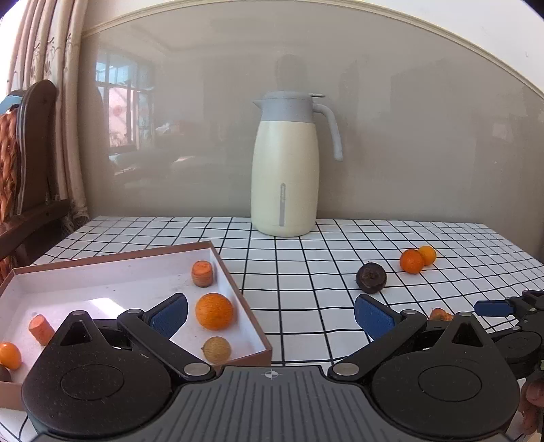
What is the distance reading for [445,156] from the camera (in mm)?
550

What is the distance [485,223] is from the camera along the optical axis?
0.62 meters

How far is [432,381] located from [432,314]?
0.24 m

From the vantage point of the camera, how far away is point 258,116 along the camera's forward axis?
0.53 meters

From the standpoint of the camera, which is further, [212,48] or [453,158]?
[453,158]

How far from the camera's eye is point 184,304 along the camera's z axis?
0.13 metres

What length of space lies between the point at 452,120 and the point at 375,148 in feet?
0.86

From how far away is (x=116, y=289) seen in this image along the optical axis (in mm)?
300

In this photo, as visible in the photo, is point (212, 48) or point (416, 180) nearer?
point (212, 48)

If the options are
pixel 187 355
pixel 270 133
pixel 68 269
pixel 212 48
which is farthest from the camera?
pixel 212 48

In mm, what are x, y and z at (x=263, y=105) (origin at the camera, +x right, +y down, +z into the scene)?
(-15, -242, 430)

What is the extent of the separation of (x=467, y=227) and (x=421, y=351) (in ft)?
2.39

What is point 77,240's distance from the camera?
0.43 meters

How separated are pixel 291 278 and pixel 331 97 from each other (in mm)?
419

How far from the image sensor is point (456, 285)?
32.9 centimetres

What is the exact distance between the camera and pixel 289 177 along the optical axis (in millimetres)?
443

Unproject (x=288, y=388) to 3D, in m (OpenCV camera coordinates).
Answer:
(0.004, 0.038, 0.054)
